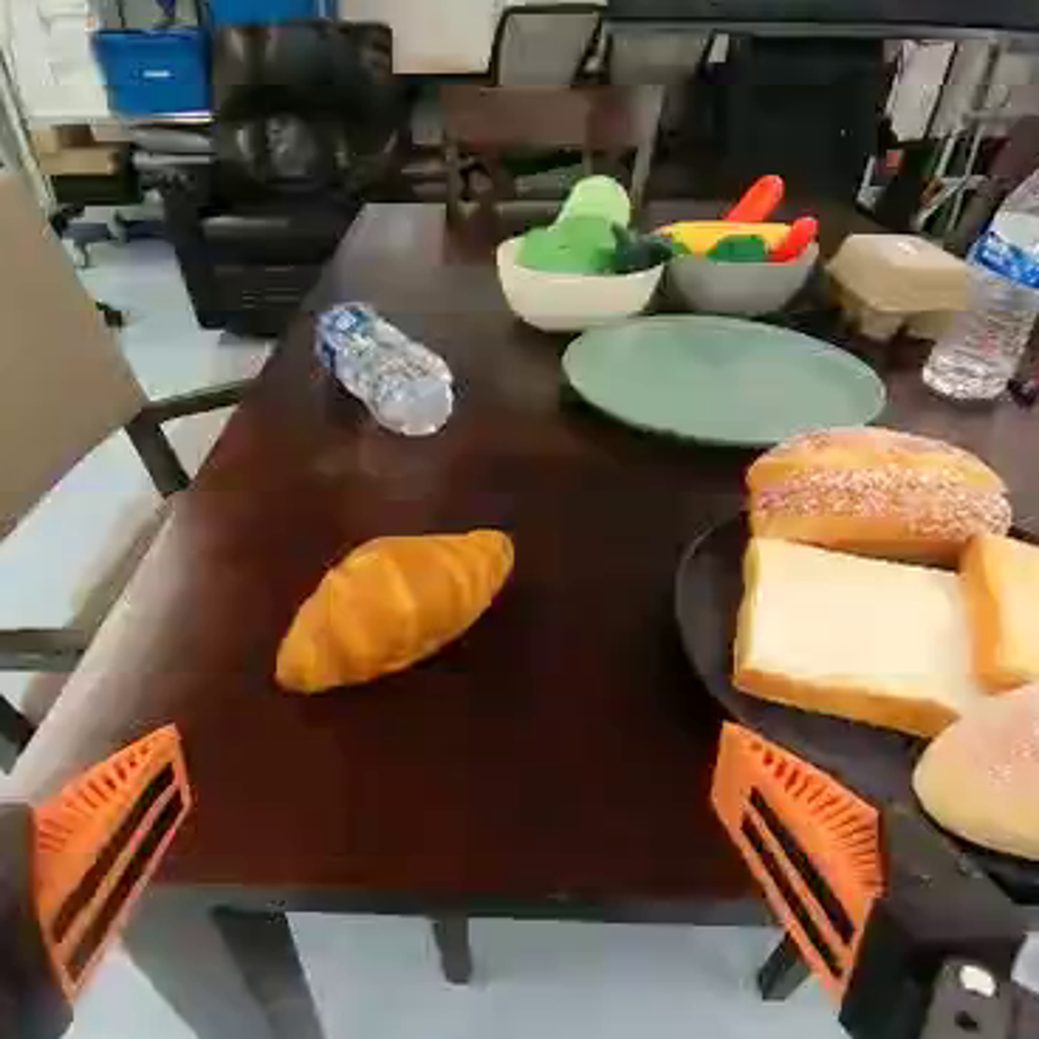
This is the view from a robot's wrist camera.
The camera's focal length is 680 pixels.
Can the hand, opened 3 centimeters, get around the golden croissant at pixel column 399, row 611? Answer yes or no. no
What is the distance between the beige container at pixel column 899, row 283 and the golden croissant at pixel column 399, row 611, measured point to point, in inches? about 24.5 inches
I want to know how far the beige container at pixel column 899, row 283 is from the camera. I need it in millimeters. about 625 millimeters
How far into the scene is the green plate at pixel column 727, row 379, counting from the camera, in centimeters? about 57.4 centimeters
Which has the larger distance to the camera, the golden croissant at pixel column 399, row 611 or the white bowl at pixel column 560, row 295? the white bowl
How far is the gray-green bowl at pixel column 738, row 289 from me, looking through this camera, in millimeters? about 655 millimeters
